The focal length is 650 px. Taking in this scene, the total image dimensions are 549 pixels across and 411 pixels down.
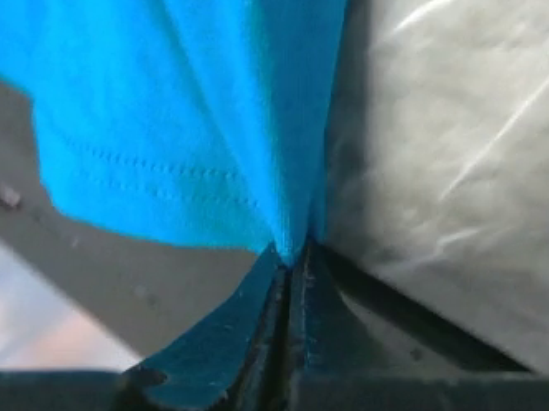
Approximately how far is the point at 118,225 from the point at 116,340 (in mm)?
129

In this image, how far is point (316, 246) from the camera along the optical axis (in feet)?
0.451

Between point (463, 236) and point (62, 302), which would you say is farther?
point (62, 302)

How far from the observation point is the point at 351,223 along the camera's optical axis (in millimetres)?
134

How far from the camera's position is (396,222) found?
0.409 ft

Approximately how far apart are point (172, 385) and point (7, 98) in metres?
0.175

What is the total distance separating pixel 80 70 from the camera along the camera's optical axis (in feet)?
0.489

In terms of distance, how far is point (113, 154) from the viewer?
15.2cm

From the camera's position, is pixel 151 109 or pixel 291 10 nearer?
pixel 291 10

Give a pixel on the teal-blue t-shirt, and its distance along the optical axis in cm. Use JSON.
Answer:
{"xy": [124, 15], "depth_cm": 12.9}

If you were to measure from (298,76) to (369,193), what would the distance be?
3.0 cm

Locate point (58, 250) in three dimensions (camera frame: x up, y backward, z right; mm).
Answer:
(-17, -260, -84)

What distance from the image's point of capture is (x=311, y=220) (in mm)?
133

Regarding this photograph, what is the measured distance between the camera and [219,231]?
145 millimetres

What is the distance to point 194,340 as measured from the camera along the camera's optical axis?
0.090 meters

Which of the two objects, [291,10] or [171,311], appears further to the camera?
[171,311]

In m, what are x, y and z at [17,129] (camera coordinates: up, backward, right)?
(0.026, -0.226, -0.087)

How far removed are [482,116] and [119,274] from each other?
16.6 cm
